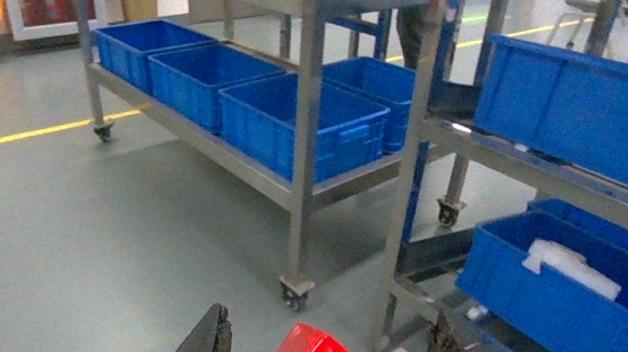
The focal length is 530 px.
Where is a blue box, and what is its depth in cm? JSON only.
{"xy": [608, 116], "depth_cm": 85.1}
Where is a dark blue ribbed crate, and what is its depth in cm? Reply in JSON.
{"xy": [189, 79], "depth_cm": 173.5}
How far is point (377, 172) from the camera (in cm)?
155.2
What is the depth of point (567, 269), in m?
1.072
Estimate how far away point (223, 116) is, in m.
1.647
